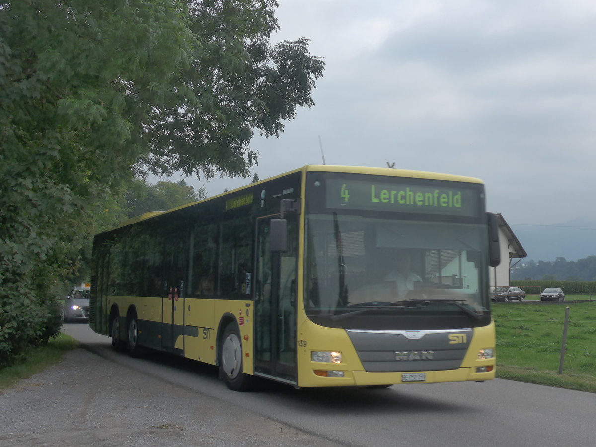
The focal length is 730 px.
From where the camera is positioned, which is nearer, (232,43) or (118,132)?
(118,132)

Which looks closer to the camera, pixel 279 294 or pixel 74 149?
pixel 279 294

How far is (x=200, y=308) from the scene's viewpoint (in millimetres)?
12125

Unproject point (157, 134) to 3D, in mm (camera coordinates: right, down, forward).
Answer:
(-3510, -2218, 18328)

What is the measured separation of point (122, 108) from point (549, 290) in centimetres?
6259

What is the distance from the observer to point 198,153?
18.6 meters

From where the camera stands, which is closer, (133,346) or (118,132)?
(118,132)

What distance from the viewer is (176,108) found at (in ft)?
53.3

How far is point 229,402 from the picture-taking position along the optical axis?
9539 mm

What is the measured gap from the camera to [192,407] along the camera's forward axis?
355 inches

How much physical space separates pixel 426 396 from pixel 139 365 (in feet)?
21.6

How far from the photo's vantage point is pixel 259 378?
1041 cm

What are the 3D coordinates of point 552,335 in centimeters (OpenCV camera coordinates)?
(768, 339, 2209)

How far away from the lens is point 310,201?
8906 millimetres

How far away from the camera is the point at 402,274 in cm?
885

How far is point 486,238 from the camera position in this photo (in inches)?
375

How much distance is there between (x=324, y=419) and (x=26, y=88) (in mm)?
7348

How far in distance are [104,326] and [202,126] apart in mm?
5774

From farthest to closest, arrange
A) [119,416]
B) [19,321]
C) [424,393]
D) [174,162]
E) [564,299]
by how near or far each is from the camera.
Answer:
[564,299] → [174,162] → [19,321] → [424,393] → [119,416]

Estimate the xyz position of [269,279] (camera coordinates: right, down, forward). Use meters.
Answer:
(-0.37, 0.74, 9.67)

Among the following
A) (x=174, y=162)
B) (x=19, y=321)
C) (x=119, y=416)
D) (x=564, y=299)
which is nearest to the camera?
(x=119, y=416)

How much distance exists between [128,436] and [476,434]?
349 centimetres

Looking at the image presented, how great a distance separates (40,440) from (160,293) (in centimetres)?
730
